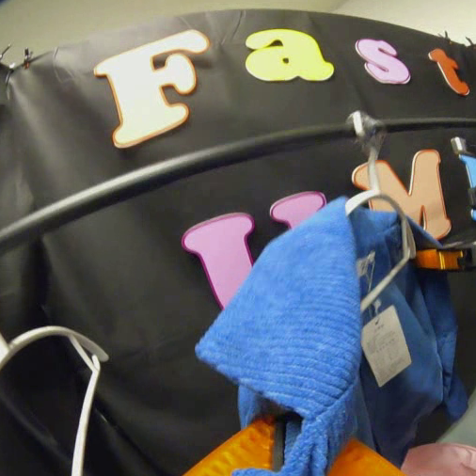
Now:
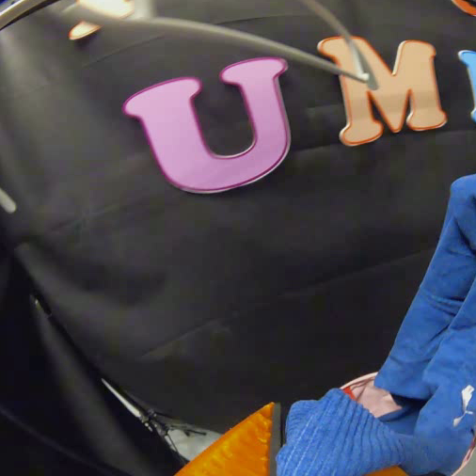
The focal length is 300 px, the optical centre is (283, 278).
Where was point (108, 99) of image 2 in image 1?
[166, 232]
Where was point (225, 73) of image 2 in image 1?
[274, 211]
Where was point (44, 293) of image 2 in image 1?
[114, 413]
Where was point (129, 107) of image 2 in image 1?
[187, 243]
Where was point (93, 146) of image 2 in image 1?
[156, 278]
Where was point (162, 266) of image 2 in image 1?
[229, 387]
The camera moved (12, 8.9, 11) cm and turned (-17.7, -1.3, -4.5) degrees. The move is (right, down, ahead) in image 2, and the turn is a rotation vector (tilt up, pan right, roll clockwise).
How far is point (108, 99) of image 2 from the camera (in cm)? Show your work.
Same point in image 1: (166, 232)
Lens distortion: too large to triangulate
Estimated depth ≈ 39.3 cm
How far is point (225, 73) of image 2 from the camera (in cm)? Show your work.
Same point in image 1: (274, 211)
Lens distortion: too large to triangulate
Estimated depth ≈ 43.3 cm
